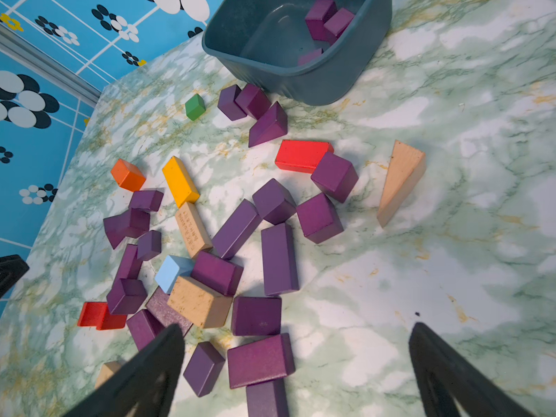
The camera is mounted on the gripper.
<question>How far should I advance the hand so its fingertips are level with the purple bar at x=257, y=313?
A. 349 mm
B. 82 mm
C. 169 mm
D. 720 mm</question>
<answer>B</answer>
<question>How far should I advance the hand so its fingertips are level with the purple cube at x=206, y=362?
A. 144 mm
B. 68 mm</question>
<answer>B</answer>
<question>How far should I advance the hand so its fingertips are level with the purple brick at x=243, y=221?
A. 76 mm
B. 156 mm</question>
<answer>B</answer>
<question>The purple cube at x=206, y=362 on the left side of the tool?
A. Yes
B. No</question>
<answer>A</answer>
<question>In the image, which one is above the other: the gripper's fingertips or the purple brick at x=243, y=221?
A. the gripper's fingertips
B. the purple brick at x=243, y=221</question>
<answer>B</answer>
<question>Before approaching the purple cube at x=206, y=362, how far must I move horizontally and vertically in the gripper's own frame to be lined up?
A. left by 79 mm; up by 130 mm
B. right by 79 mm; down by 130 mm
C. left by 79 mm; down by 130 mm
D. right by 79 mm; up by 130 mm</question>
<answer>C</answer>
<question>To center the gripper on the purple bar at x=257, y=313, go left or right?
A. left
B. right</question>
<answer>A</answer>
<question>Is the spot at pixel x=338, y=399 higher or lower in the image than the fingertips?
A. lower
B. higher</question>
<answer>A</answer>
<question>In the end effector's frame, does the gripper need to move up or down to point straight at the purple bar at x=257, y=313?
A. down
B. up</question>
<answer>A</answer>
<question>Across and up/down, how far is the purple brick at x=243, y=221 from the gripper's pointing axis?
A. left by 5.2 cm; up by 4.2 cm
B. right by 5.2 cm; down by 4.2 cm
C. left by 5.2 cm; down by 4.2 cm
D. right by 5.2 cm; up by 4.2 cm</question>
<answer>C</answer>
